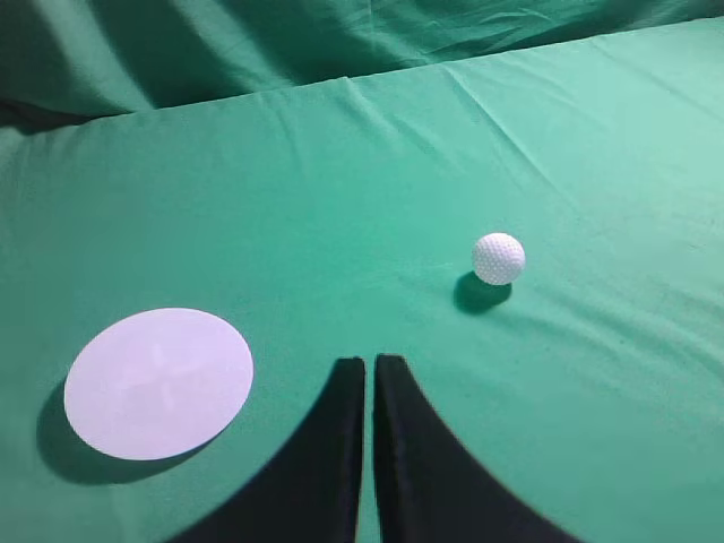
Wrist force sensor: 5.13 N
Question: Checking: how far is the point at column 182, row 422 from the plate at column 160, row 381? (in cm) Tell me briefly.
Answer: The point at column 182, row 422 and the plate at column 160, row 381 are 3.7 cm apart.

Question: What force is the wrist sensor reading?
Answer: 5.13 N

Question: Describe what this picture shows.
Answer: A dimpled white ball and a pale, flat disc sit on a green cloth, with the dark tips of a gripper at the bottom edge.

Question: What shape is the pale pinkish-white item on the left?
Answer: A flat, round disc

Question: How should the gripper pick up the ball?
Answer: Close the fingers gently around opposite sides of it so it doesn't roll away.

